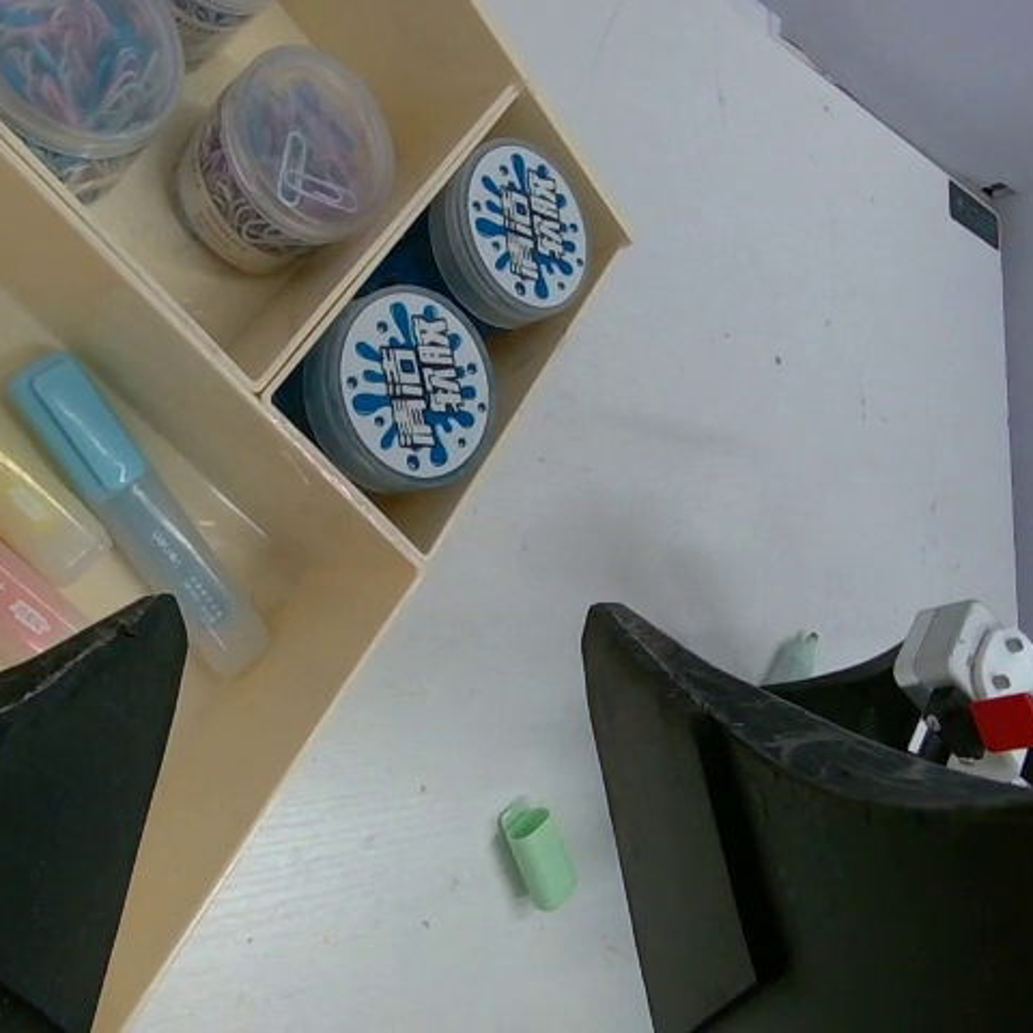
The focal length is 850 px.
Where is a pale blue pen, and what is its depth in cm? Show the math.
Pixel: (61, 403)
Edges: (34, 364), (245, 665)
Apparent span = √((245 - 34)² + (665 - 364)²) = 368 px
Real span ≈ 11.6 cm
Depth = focal length × real span / apparent span = 850 × 11.6 / 368 = 26.8 cm
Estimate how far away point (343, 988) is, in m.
0.321
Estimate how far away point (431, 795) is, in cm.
35.1
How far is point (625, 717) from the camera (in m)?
0.121
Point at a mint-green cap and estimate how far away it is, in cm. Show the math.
Pixel: (534, 838)
Edges: (519, 804), (562, 905)
Apparent span = √((562 - 519)² + (905 - 804)²) = 110 px
Real span ≈ 4.6 cm
Depth = focal length × real span / apparent span = 850 × 4.6 / 110 = 35.5 cm
